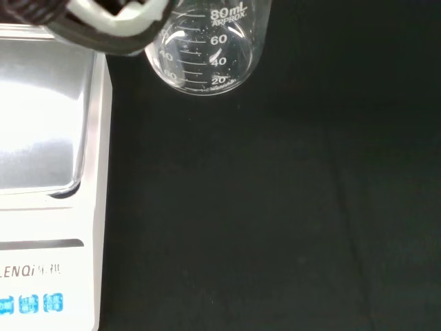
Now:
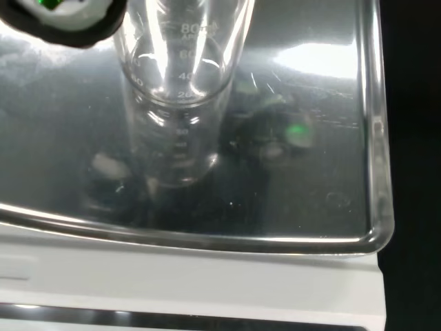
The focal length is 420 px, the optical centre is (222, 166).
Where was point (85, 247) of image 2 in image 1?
out of view
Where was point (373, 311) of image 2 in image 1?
[84, 229]
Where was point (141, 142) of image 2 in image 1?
out of view
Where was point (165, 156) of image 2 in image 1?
out of view
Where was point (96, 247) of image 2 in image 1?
out of view
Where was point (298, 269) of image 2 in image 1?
[40, 212]
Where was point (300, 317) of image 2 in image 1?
[39, 237]
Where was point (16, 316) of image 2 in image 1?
out of view
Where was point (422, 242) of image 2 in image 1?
[152, 198]
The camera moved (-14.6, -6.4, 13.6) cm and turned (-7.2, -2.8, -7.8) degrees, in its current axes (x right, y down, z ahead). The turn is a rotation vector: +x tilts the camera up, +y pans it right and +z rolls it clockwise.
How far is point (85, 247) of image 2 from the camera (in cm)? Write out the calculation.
Same point in image 1: out of view, so can't triangulate
Depth by eye: about 16.5 cm
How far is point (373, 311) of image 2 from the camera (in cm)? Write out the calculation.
Same point in image 1: (84, 229)
Lens distortion: small
Corrected for the turn = (84, 229) rotated by (7.2, 2.8, 7.8) degrees = (104, 158)
Disparity in x = 104 - 373 = -269 px
Pixels from centre = 104 - 222 = -118 px
Depth = (focal length * move right - pixels from centre * move ahead) / disparity = (420 * (-14.6) - (-118) * 13.6) / (-269) = (-6132 - (-1604.8)) / (-269) = -4527.2 / (-269) = 16.8 cm
